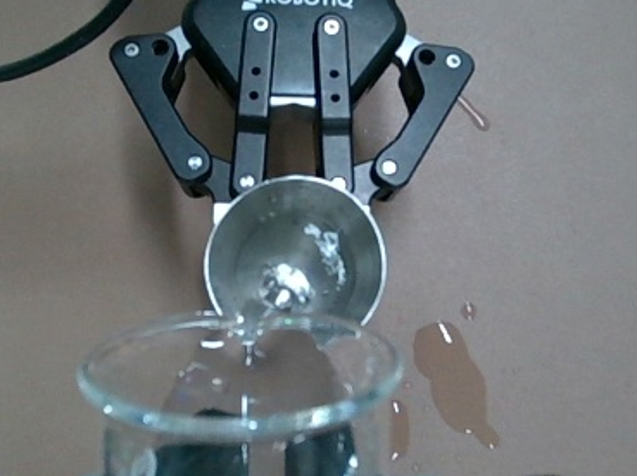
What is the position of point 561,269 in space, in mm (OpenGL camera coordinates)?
(115, -15, -317)

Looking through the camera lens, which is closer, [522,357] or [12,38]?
[522,357]

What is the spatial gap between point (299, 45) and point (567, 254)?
17.5 centimetres

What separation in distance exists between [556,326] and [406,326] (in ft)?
0.23

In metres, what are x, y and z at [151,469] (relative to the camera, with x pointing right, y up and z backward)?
(-0.025, -0.034, -0.100)

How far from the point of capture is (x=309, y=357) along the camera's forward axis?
17.2 cm

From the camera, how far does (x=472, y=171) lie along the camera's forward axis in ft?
1.06

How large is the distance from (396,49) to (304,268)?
8.1 centimetres

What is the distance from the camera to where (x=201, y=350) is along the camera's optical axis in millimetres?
159

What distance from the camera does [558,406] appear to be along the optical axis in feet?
1.01

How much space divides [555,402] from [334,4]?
8.07 inches

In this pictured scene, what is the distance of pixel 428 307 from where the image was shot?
1.038ft

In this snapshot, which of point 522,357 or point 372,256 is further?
point 522,357

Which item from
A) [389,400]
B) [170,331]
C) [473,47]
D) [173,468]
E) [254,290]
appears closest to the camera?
[173,468]

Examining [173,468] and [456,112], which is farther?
[456,112]

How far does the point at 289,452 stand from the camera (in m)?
0.10

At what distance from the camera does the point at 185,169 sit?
22.1 centimetres

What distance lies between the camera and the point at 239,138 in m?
0.21

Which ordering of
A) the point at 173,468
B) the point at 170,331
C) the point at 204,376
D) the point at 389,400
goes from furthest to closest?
the point at 389,400
the point at 170,331
the point at 204,376
the point at 173,468

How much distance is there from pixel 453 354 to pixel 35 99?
0.24 meters

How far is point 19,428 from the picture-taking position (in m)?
0.31

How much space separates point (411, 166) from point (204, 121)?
0.464ft

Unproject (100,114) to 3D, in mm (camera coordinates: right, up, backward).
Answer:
(-110, 63, -334)
